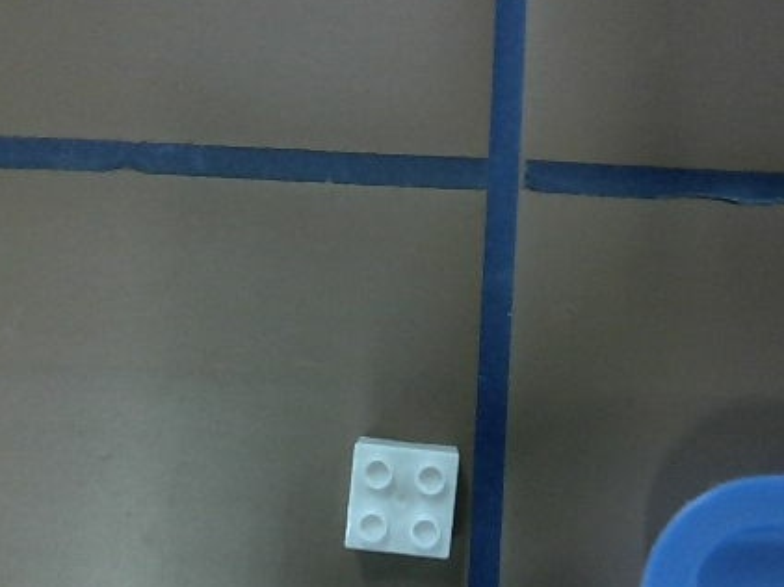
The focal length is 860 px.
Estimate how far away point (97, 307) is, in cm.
28.3
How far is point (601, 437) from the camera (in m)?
0.28
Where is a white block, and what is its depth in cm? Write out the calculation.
Location: (402, 482)
Edge pixels: (396, 552), (407, 443)
Apparent span = √((407 - 396)² + (552 - 443)²) = 110 px
Physical span ≈ 3.4 cm
Depth = focal length × physical span / apparent span = 860 × 3.4 / 110 = 26.6 cm
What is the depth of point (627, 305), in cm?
27.9
